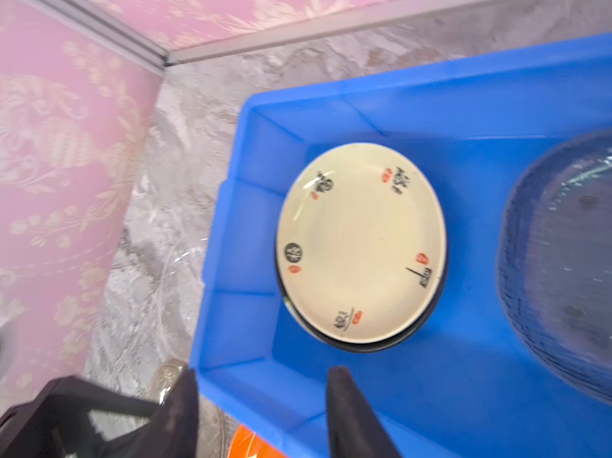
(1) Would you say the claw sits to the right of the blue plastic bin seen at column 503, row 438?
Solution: no
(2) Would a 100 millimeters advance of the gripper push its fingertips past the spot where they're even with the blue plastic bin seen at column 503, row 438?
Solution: yes
